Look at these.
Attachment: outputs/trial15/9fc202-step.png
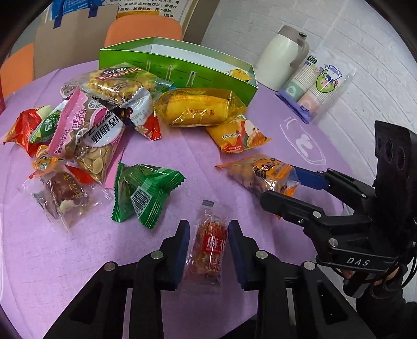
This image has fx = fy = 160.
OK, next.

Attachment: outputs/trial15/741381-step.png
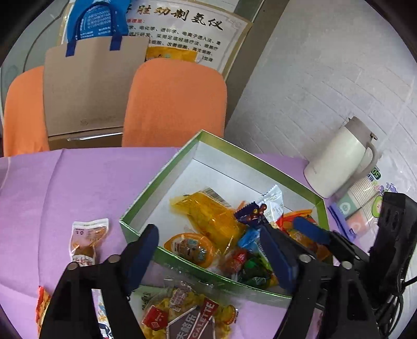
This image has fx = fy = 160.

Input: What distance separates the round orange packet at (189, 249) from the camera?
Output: Depth: 17 centimetres.
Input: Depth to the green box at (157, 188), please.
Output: About 19 centimetres.
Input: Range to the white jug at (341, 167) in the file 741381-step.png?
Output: The white jug at (341, 167) in the file 741381-step.png sits about 33 centimetres away.
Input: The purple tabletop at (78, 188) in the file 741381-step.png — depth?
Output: Its depth is about 19 centimetres.
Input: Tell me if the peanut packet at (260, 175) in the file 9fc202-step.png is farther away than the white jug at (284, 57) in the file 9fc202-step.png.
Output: no
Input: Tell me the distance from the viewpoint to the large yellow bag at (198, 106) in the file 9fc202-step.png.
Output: About 16 centimetres.
